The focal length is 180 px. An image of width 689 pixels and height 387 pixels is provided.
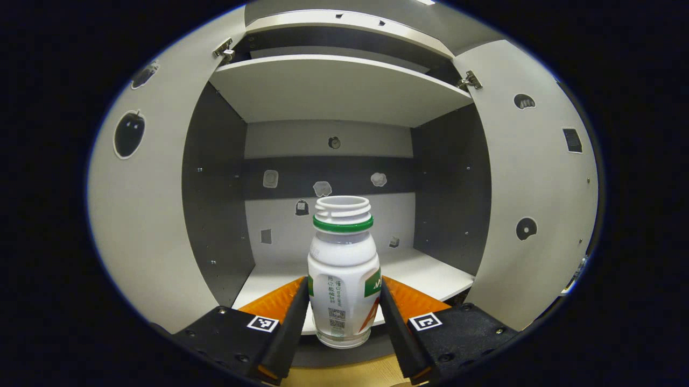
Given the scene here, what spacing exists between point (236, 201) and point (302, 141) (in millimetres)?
234

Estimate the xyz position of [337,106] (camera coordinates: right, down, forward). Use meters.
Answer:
(-0.016, -0.232, 0.338)

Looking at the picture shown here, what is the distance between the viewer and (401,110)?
0.348m

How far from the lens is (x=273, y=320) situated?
6.4cm

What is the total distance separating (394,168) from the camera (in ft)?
1.556

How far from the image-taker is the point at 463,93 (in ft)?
0.710

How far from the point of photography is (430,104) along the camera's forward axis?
293 millimetres

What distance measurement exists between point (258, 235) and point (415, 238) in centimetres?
46.3

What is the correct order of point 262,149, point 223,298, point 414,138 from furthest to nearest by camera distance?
point 414,138 > point 262,149 > point 223,298

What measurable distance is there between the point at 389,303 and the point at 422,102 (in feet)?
1.299

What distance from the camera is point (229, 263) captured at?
24.1 cm

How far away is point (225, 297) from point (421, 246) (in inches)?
20.36

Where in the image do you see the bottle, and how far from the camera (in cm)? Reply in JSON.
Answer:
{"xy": [343, 271], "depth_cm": 8.6}

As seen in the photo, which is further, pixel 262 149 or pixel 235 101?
pixel 262 149

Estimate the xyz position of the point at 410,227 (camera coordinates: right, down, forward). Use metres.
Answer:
(0.209, 0.107, 0.503)

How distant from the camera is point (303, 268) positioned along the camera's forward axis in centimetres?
40.0

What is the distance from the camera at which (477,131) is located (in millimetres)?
238

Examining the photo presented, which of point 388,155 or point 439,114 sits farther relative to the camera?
point 388,155
